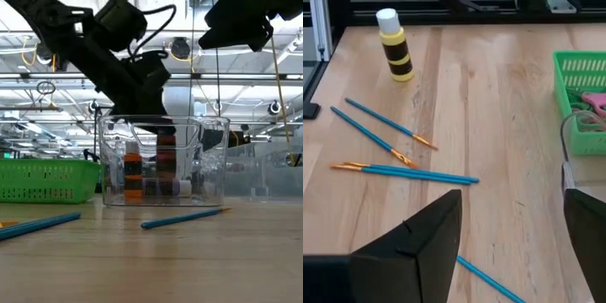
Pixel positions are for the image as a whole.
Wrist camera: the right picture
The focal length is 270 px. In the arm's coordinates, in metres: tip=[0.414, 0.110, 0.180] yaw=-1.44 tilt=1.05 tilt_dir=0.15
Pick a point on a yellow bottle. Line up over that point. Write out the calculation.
Yellow bottle: pixel (393, 46)
Going straight down, the gripper lands at: (504, 298)
Error right in the image ≈ -0.144 m
Error up in the image ≈ 0.299 m
Image right, in the arm's axes = (cos(yaw), sin(yaw)) = (cos(-1.44), sin(-1.44)) = (0.130, -0.991)
Image up, in the arm's axes = (-sin(yaw), cos(yaw)) = (0.991, 0.130)
Move = error right × image right + error up × image up = -0.144 × (0.130, -0.991) + 0.299 × (0.991, 0.130) = (0.278, 0.182) m
Goal = tip + move = (0.414, 0.110) + (0.278, 0.182) = (0.692, 0.292) m
Distance to move = √(0.278² + 0.182²) = 0.332 m
Already lined up (within 0.02 m)? 0.332 ≥ 0.02, so no
